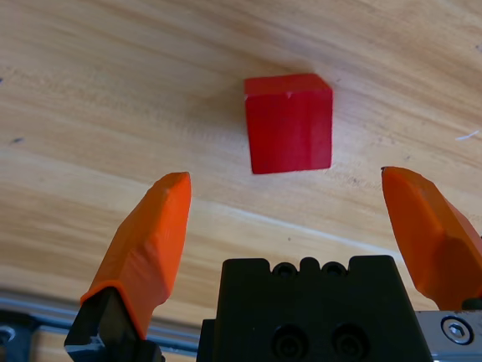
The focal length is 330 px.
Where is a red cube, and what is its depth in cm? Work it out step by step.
Position in the image: (289, 108)
Edges: (248, 126), (331, 119)
Span in pixels = sqrt((331 - 248)^2 + (126 - 119)^2) = 83 px
Physical span ≈ 3.8 cm
Distance = focal length * physical span / span in pixels = 330 * 3.8 / 83 = 15.1 cm
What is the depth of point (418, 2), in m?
0.17
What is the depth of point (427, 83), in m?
0.19
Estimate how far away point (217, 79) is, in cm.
18.1
